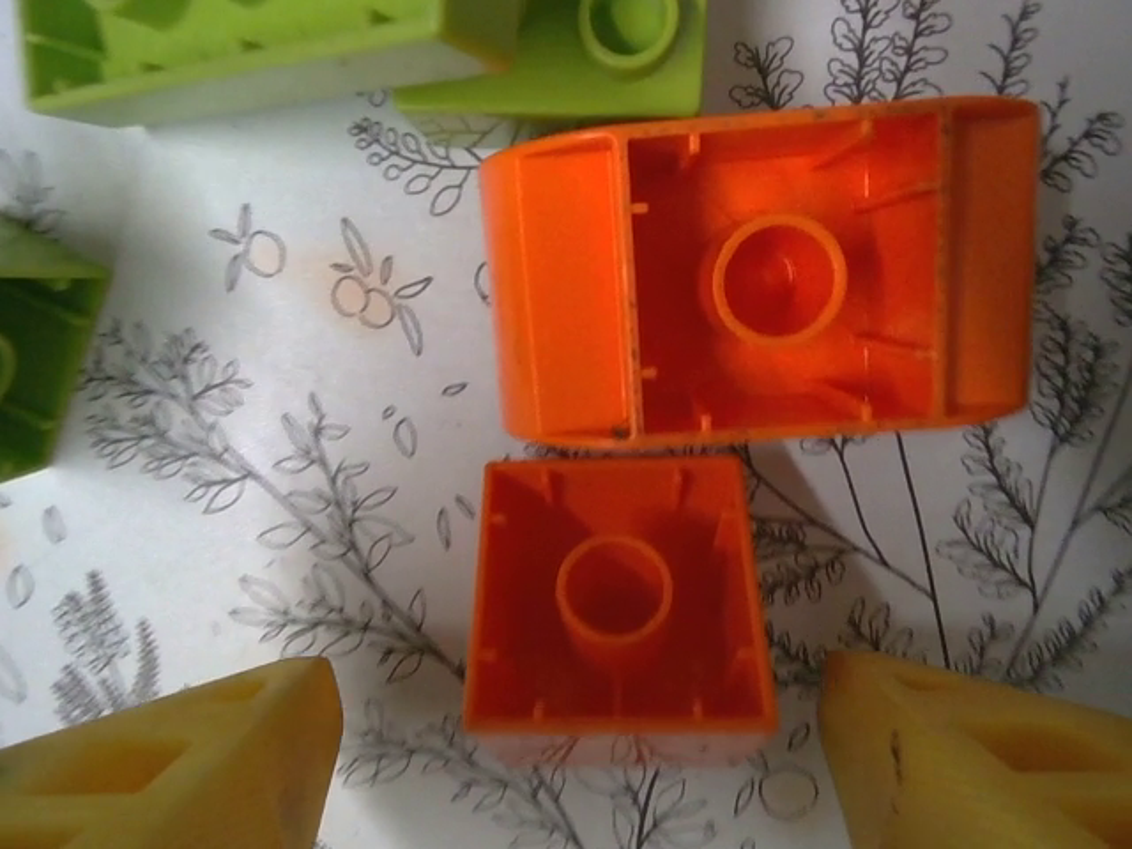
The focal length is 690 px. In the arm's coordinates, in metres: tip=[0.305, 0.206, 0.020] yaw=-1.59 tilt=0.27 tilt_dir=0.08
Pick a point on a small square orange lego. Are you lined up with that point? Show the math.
Small square orange lego: at (619, 602)
Going straight down, the gripper lands at: (579, 687)
Gap right in the image ≈ 0.006 m
Gap up in the image ≈ 0.015 m
Image right, in the arm's axes = (cos(yaw), sin(yaw)) = (cos(-1.59), sin(-1.59)) = (-0.019, -1.000)
Image up, in the arm's axes = (-sin(yaw), cos(yaw)) = (1.000, -0.019)
Move = gap right * image right + gap up * image up = 0.006 * (-0.019, -1.000) + 0.015 * (1.000, -0.019) = (0.015, -0.006) m
Target = tip + move = (0.305, 0.206) + (0.015, -0.006) = (0.320, 0.200) m
Distance to move = sqrt(0.015^2 + (-0.006)^2) = 0.016 m
Lined up (within 0.02 m)? 0.016 < 0.02, so yes
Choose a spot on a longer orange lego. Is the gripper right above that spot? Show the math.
Longer orange lego: at (761, 266)
Going straight down, the gripper lands at: (579, 687)
Gap right in the image ≈ 0.020 m
Gap up in the image ≈ 0.054 m
Image right, in the arm's axes = (cos(yaw), sin(yaw)) = (cos(-1.59), sin(-1.59)) = (-0.019, -1.000)
Image up, in the arm's axes = (-sin(yaw), cos(yaw)) = (1.000, -0.019)
Move = gap right * image right + gap up * image up = 0.020 * (-0.019, -1.000) + 0.054 * (1.000, -0.019) = (0.054, -0.021) m
Target = tip + move = (0.305, 0.206) + (0.054, -0.021) = (0.359, 0.185) m
Distance to move = sqrt(0.054^2 + (-0.021)^2) = 0.058 m
Lined up (within 0.02 m)? 0.058 >= 0.02, so no
